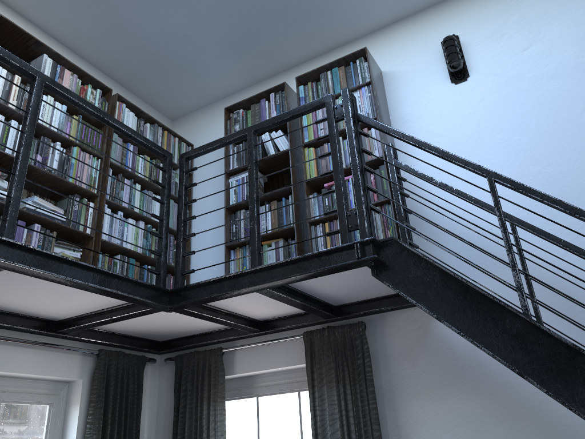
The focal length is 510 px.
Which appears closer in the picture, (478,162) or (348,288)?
(348,288)

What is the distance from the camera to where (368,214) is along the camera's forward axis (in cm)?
230

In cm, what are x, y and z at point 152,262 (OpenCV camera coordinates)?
(-100, 45, 361)

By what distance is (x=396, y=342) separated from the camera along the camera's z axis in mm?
2899

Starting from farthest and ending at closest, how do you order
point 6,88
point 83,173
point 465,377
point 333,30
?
point 333,30
point 83,173
point 6,88
point 465,377

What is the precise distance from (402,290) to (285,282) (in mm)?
542

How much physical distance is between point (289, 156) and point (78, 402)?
2.05 meters

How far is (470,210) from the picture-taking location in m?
2.96

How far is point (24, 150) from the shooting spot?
2.13m

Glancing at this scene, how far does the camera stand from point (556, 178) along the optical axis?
2.78 m

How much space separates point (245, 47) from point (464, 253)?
7.34ft

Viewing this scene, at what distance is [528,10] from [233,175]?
2.25 m

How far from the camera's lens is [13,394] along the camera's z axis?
9.36ft

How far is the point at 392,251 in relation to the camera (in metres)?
2.19

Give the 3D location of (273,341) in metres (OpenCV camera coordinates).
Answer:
(-0.12, 0.90, 3.21)

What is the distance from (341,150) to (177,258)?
124 centimetres

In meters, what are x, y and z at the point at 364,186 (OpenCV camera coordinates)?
(0.34, -0.06, 2.36)

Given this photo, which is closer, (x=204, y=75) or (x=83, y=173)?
(x=83, y=173)

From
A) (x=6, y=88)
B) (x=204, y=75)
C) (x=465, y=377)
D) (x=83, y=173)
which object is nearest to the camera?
(x=465, y=377)

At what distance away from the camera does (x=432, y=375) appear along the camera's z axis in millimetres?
2733

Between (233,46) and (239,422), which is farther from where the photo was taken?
(233,46)

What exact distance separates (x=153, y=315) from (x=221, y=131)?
1.81 meters

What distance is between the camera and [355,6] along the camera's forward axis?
3.60 meters
